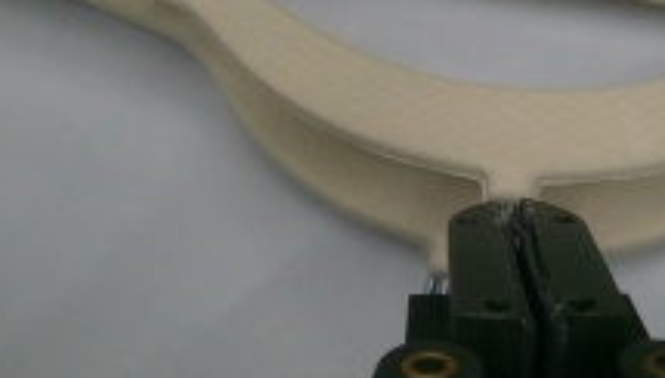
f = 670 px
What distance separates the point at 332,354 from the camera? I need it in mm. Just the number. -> 132
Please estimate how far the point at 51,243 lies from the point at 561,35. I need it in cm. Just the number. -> 12.1
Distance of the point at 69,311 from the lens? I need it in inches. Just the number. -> 5.7
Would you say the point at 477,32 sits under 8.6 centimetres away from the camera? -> no
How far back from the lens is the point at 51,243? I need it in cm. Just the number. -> 15.2
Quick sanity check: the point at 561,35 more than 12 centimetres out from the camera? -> yes
